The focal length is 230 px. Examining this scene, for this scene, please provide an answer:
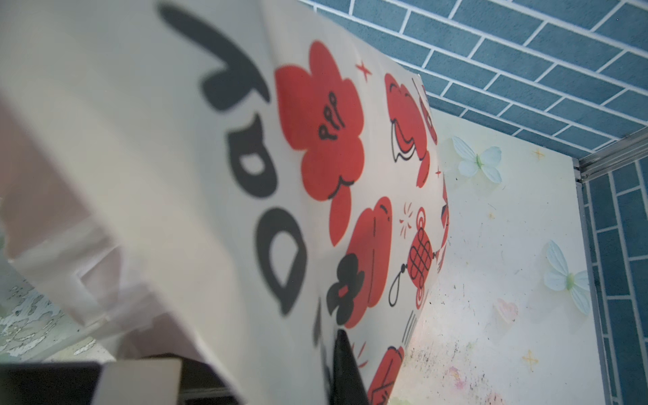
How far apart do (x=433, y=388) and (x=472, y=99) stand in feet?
1.574

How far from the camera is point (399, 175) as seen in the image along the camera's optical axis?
128mm

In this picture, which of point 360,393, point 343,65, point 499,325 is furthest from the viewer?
point 499,325

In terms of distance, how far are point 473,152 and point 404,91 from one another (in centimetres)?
40.1

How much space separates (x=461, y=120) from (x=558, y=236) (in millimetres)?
269

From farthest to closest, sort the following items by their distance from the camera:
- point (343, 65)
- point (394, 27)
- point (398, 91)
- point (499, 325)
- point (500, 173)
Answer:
point (500, 173) > point (394, 27) > point (499, 325) > point (398, 91) > point (343, 65)

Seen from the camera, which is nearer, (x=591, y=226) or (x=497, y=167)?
(x=497, y=167)

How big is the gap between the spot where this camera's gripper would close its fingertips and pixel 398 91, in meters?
0.126

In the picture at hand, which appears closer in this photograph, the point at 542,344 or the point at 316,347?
the point at 316,347

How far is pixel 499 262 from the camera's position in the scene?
1.270 ft

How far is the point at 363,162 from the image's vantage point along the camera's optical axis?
0.335 feet

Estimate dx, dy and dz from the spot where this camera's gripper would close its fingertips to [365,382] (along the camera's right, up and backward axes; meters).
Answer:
(0.018, -0.026, -0.015)

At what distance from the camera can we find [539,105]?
430 mm

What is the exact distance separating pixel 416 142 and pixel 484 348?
13.71 inches

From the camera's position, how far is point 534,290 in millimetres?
380

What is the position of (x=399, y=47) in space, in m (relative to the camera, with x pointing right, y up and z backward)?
(0.124, 0.275, -0.404)

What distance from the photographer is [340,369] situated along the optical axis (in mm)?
72

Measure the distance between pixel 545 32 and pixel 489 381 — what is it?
48.2 centimetres

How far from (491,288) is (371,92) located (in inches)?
15.59

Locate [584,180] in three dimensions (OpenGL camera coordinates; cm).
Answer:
(56.9, 7.0, -50.9)

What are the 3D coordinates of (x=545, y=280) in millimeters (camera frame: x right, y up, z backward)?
(369, -109, -388)

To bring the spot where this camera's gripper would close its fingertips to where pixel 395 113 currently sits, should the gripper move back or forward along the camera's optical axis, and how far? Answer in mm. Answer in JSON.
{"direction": "forward", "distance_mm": 31}

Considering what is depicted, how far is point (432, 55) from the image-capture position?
40.2cm

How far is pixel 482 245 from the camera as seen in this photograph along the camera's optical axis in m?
0.393

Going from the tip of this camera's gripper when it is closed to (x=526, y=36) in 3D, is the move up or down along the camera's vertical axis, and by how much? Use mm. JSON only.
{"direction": "up", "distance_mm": 300}

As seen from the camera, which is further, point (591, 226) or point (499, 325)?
point (591, 226)

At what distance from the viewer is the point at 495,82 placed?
0.414m
